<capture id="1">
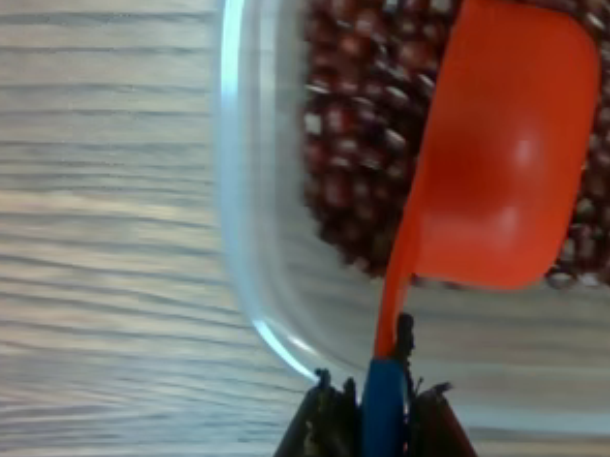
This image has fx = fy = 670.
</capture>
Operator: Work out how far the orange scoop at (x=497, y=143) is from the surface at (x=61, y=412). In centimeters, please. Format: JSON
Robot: {"estimate_cm": 17.3}
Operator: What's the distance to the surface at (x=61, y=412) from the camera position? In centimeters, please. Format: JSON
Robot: {"estimate_cm": 23.6}
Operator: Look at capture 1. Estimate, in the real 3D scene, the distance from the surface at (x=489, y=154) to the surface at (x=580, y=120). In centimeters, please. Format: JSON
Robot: {"estimate_cm": 2.3}
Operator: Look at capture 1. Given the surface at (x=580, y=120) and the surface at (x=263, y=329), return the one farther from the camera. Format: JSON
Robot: {"estimate": "surface at (x=263, y=329)"}
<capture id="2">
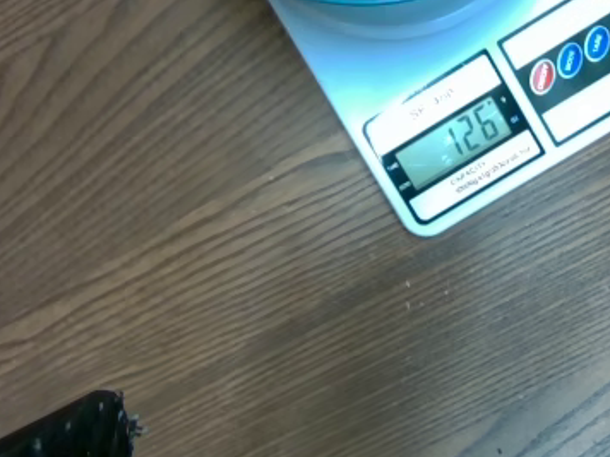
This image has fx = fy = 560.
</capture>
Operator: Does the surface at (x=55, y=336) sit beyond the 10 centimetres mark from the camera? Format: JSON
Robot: {"estimate": true}
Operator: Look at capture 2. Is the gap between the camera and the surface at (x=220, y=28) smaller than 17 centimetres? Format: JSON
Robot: {"estimate": false}
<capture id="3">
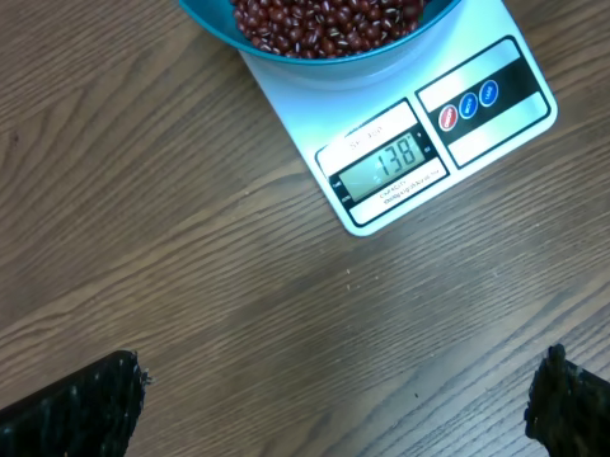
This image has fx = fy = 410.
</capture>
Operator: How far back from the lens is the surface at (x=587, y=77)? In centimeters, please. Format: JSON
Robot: {"estimate_cm": 25.0}
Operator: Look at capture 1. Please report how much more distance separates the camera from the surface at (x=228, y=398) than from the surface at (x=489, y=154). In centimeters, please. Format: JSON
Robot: {"estimate_cm": 9.1}
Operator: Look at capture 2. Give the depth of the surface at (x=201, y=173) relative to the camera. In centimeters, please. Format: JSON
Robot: {"estimate_cm": 29.9}
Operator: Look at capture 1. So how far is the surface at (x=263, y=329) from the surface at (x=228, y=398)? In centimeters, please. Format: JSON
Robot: {"estimate_cm": 2.8}
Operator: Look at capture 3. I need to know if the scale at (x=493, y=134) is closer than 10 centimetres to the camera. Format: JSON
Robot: {"estimate": false}
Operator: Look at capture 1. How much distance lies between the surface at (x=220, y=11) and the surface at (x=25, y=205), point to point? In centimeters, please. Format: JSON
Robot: {"estimate_cm": 8.3}
